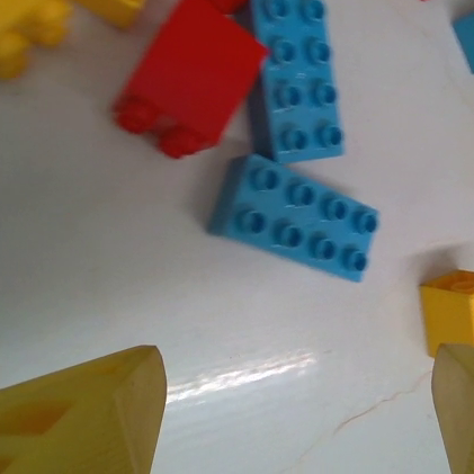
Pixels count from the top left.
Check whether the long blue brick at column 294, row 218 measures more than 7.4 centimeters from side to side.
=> No
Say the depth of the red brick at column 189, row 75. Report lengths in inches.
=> 5 inches
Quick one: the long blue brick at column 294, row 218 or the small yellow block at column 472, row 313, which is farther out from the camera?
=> The small yellow block
